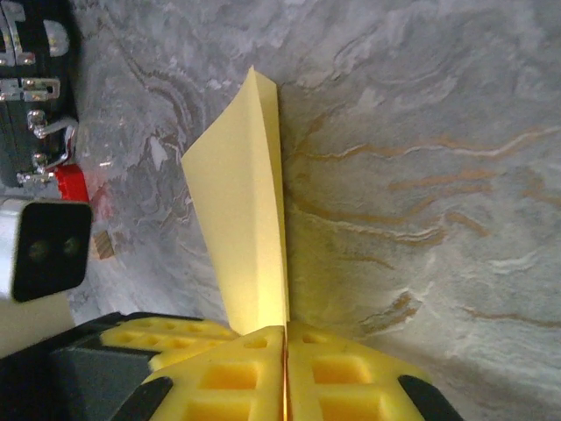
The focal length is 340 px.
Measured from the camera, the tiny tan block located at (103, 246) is 35.9 centimetres away.
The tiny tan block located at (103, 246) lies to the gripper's left.
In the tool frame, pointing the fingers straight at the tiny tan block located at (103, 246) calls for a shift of 18.8 centimetres left and 11.5 centimetres down.
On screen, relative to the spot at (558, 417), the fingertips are higher.
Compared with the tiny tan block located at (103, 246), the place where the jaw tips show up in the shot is lower.
